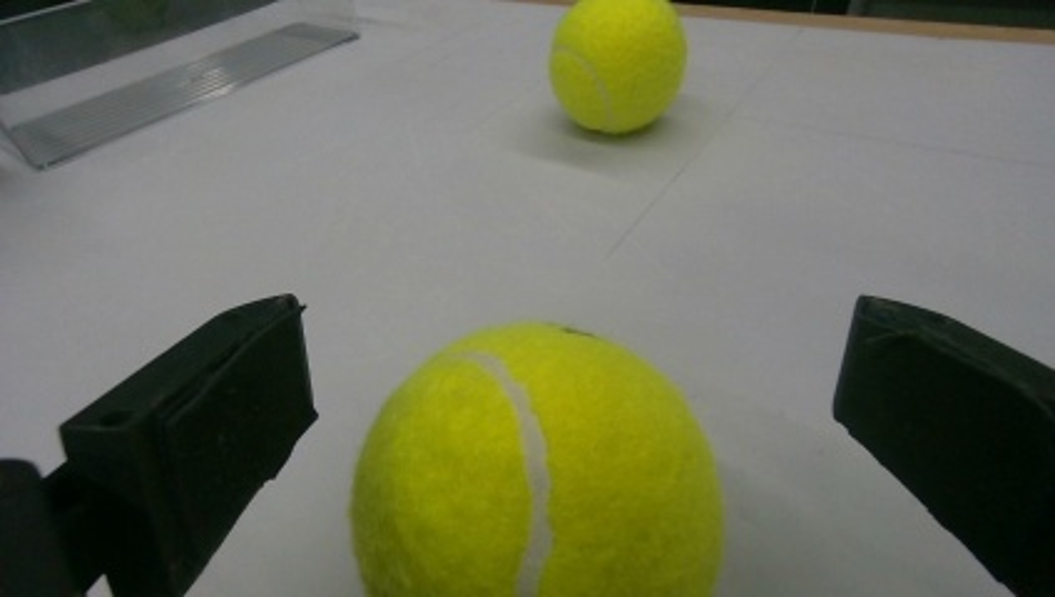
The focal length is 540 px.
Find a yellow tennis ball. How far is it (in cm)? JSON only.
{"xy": [618, 53], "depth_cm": 23.4}
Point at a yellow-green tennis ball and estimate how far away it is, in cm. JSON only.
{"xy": [536, 491], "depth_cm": 7.5}
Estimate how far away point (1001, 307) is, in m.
0.17
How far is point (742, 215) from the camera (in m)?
0.22
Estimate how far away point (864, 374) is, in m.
0.08
